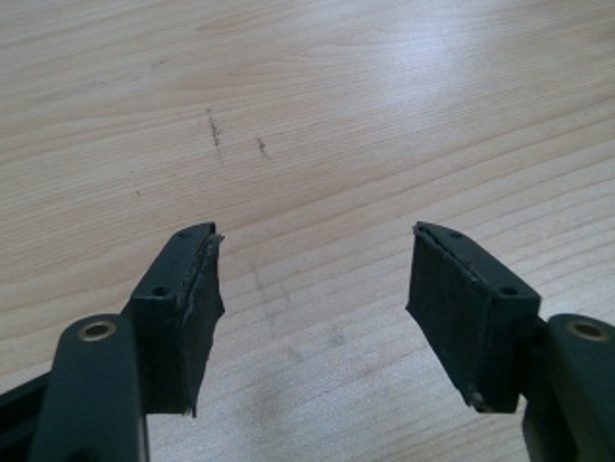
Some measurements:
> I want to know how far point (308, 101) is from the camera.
Point (308, 101) sits about 22.1 centimeters away.
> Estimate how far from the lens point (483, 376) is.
Depth: 7.7 centimeters.
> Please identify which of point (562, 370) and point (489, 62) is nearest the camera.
Point (562, 370) is the nearer one.
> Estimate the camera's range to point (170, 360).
Point (170, 360) sits about 7.1 centimeters away.
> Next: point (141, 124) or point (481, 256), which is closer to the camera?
I'd say point (481, 256).
